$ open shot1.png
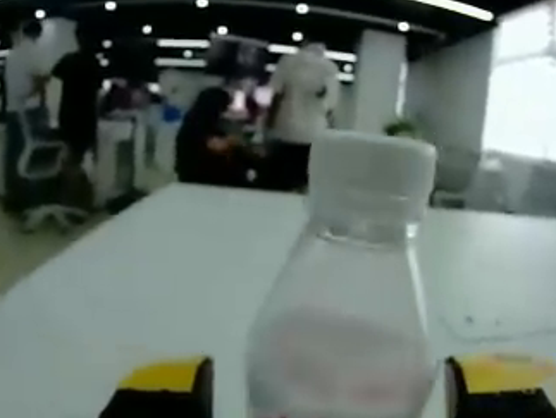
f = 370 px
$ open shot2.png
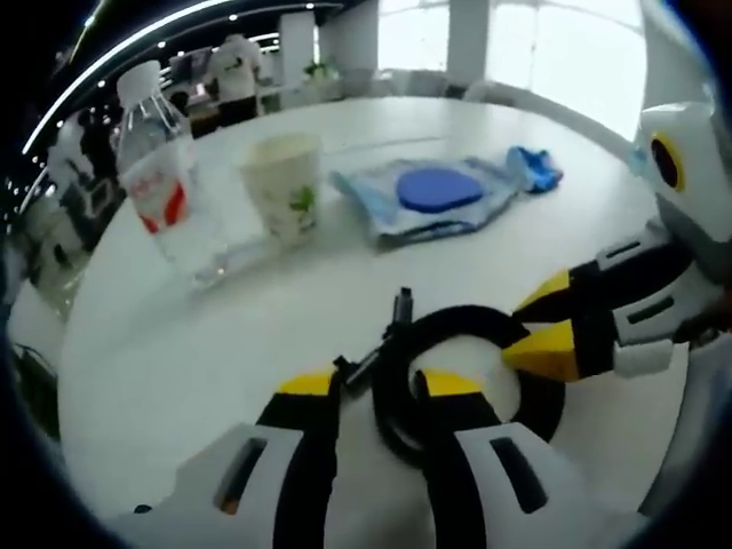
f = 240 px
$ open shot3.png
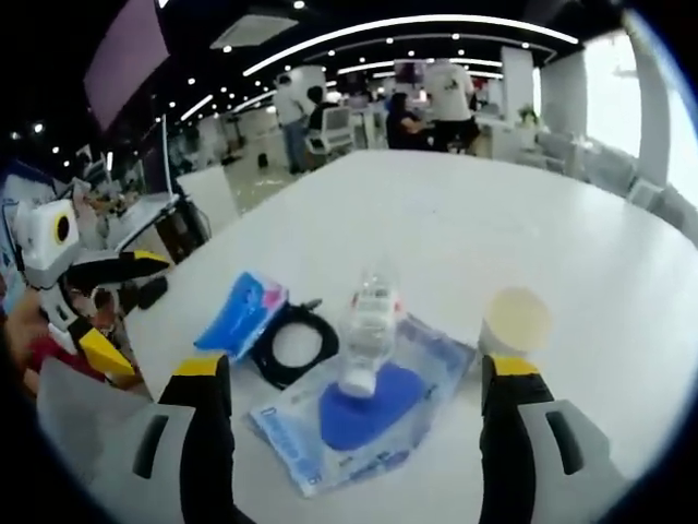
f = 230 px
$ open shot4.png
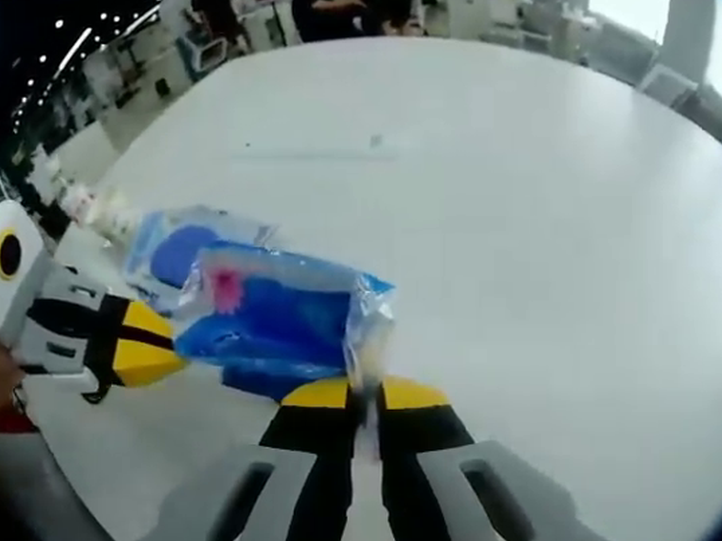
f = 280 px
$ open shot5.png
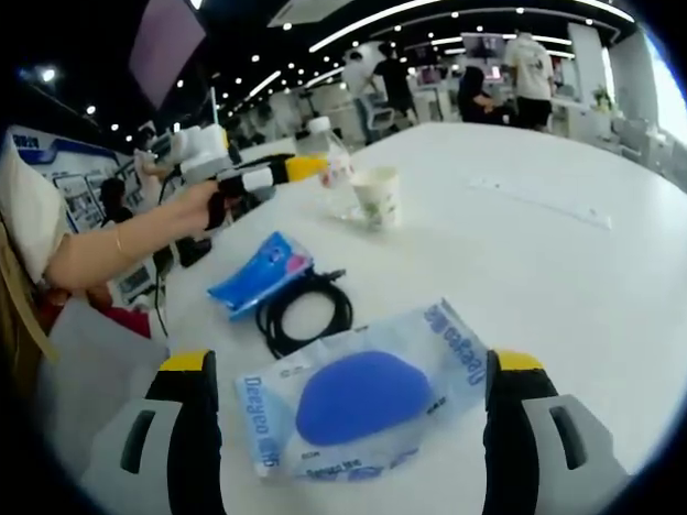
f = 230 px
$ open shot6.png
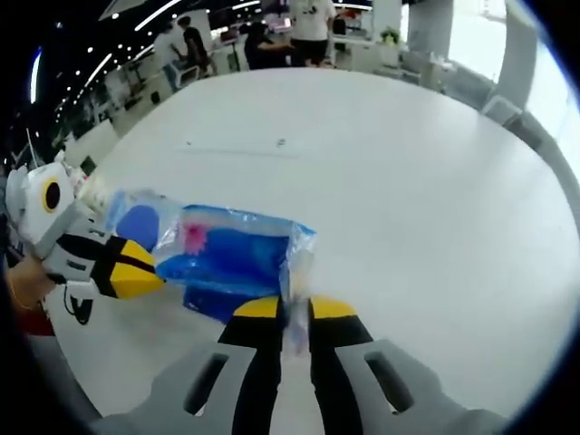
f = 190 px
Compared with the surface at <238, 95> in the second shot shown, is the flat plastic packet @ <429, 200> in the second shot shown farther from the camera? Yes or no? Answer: No.
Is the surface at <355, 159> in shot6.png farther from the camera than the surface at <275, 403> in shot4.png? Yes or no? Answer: Yes.
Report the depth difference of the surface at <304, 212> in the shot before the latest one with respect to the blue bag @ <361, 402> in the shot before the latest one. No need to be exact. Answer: Roughly 0.3 m.
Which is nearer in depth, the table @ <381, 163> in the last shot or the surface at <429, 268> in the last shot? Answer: The surface at <429, 268> in the last shot.
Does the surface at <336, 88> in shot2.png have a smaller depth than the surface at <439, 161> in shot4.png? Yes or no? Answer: No.
